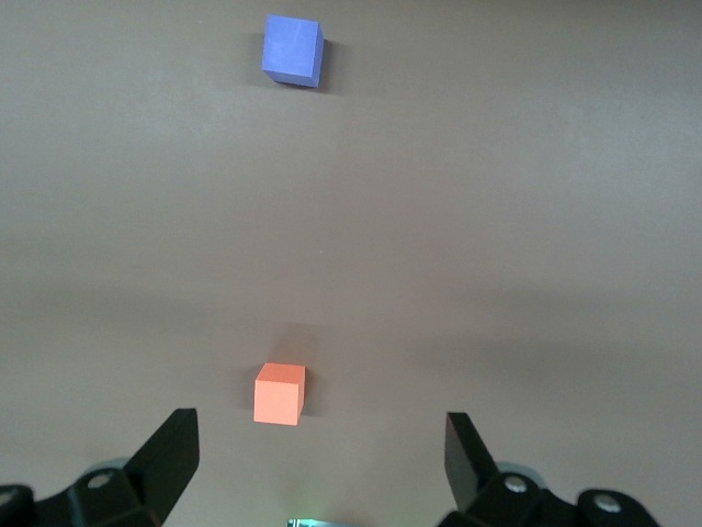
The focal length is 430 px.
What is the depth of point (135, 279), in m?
0.61
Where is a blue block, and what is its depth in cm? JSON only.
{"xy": [293, 43], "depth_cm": 48.1}
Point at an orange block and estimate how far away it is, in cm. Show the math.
Pixel: (279, 394)
Edge pixels: (276, 422), (281, 364)
Apparent span = √((281 − 276)² + (422 − 364)²) = 58 px
Physical span ≈ 8.0 cm
Distance = focal length × physical span / apparent span = 430 × 8.0 / 58 = 59.3 cm
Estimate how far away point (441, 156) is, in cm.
56.0
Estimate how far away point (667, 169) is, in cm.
55.4
